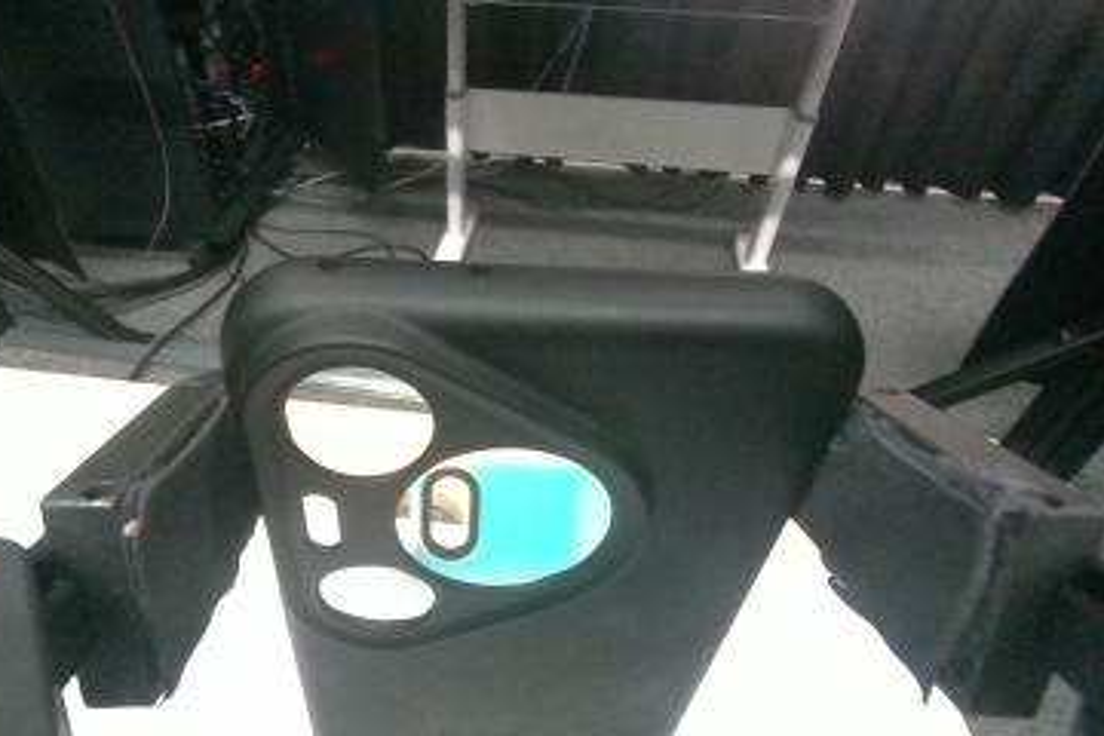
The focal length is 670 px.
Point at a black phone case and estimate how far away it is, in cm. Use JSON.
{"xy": [676, 378], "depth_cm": 7.7}
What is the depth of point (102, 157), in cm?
140.0
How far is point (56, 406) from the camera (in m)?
0.453
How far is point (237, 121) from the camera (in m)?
1.669
